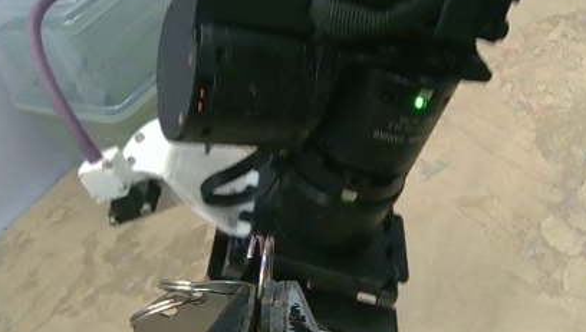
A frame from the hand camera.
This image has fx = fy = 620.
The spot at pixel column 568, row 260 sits 45.1 cm from the camera.
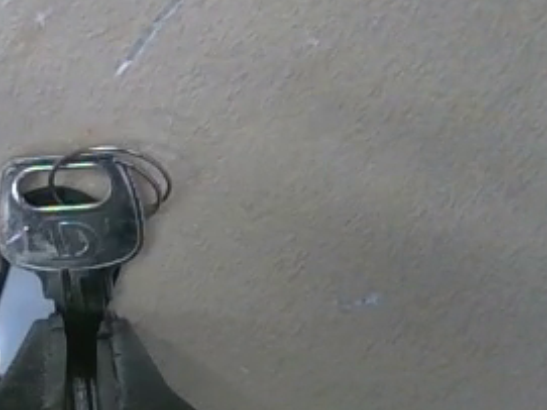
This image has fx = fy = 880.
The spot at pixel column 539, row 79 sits 14.6 cm from the camera.
